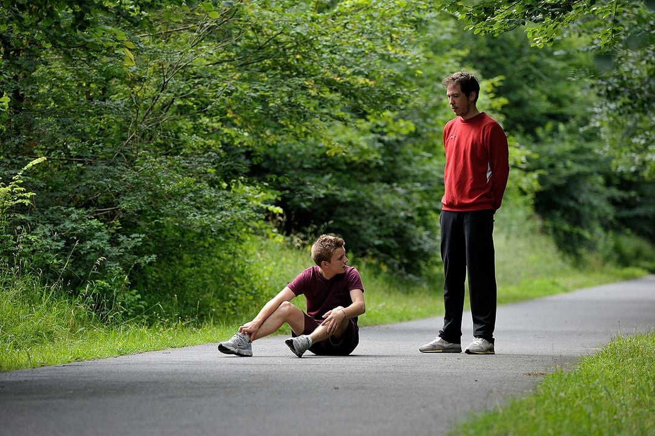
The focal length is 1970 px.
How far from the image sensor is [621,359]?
16.6 m

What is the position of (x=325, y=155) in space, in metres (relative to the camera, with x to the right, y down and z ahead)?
(-0.04, -1.23, 38.44)

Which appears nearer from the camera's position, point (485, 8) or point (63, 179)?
point (485, 8)

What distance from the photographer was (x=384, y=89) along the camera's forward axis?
28953 millimetres

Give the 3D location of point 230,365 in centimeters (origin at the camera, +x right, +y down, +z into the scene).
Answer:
(-75, 114, 1526)

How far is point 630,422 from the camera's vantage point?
10.5 meters

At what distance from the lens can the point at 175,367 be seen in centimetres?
1501

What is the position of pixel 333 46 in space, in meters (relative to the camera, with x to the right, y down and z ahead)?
(0.08, -2.32, 26.56)

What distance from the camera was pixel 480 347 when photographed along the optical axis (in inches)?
706

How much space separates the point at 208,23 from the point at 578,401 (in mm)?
14420

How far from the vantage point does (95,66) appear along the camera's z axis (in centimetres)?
2286

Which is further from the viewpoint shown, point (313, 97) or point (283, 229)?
point (283, 229)

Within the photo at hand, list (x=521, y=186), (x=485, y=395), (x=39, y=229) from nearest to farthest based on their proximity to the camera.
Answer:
(x=485, y=395) < (x=39, y=229) < (x=521, y=186)

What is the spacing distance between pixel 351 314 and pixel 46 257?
5766 mm

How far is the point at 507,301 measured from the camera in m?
43.1

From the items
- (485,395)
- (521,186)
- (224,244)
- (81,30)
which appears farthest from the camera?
(521,186)

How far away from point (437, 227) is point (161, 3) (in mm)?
26155

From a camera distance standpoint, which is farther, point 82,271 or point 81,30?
point 82,271

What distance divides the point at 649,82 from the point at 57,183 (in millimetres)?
16112

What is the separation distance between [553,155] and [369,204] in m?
40.1

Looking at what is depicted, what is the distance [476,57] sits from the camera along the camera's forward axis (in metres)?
78.8

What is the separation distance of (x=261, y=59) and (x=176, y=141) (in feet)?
6.10

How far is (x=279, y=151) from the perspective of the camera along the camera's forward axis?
35375mm
